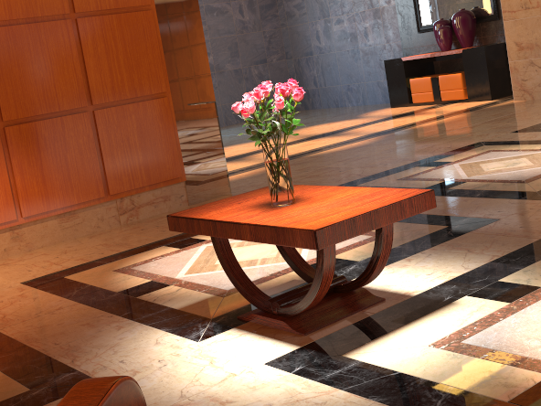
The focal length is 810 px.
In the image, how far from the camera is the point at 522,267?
13.5ft

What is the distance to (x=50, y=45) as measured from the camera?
6686mm

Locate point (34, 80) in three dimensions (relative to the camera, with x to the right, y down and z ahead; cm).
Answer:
(-195, -101, 661)

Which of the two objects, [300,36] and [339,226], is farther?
[300,36]

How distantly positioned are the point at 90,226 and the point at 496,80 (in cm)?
805

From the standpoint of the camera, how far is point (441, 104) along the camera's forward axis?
13515mm

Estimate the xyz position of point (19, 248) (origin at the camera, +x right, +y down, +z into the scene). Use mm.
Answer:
(-2062, 370, 6667)

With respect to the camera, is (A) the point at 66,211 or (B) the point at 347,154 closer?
(A) the point at 66,211

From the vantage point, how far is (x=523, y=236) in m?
4.66

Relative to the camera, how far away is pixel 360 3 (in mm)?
15568

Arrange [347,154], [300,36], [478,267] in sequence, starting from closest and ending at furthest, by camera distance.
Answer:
1. [478,267]
2. [347,154]
3. [300,36]

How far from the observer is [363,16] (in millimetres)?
15588

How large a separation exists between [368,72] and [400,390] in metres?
13.4

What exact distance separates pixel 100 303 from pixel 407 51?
11.3 m

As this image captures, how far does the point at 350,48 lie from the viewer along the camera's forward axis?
16081 millimetres

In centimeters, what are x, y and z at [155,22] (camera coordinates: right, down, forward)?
(-105, -165, 730)

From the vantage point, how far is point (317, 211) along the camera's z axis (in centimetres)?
359

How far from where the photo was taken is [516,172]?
21.6 feet

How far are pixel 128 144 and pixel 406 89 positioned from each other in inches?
314

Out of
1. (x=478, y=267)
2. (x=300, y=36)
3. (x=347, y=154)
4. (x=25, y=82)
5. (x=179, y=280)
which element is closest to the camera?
(x=478, y=267)

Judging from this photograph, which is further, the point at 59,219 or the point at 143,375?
the point at 59,219

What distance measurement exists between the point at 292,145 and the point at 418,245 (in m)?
6.42

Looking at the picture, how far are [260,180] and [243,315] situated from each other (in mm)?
4489
